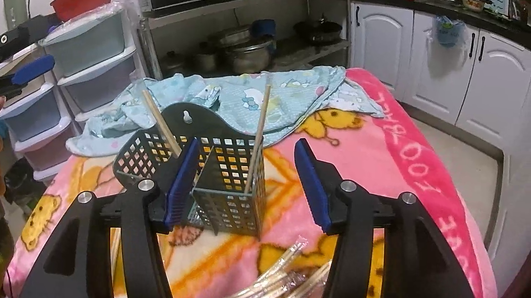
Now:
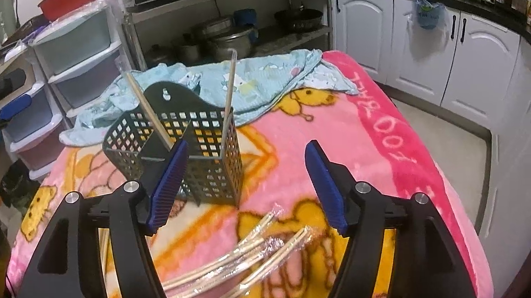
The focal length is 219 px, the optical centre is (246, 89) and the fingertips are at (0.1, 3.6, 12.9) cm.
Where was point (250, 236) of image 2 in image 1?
[272, 269]
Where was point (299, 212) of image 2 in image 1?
[324, 245]
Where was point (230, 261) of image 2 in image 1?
[249, 295]
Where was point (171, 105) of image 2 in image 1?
[191, 128]
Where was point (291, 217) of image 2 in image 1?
[315, 250]
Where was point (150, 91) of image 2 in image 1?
[169, 112]
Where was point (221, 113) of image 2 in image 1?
[249, 142]
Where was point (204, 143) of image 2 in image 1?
[226, 169]
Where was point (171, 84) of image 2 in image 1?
[192, 106]
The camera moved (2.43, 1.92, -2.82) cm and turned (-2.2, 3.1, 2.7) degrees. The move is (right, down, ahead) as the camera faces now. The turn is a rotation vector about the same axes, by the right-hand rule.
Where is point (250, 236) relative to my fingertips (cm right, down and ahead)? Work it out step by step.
In image 1: (272, 269)
Lens distortion: too large to triangulate
Depth ≈ 22.3 cm
Right of the camera ≈ 0.5 cm
Down from the camera ≈ 18.0 cm
From the fingertips = (right, down, depth) - fingertips = (0.5, 18.0, 22.3) - (0.1, 3.6, 12.9) = (0.4, 14.4, 9.4) cm
Between the fingers? no
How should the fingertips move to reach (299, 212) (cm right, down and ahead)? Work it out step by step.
In image 1: (324, 245)
Lens distortion: too large to triangulate
Depth ≈ 24.3 cm
Right of the camera ≈ 6.8 cm
Down from the camera ≈ 15.8 cm
From the fingertips = (right, down, depth) - fingertips = (6.8, 15.8, 24.3) - (0.1, 3.6, 12.9) = (6.7, 12.2, 11.4) cm
Between the fingers? no
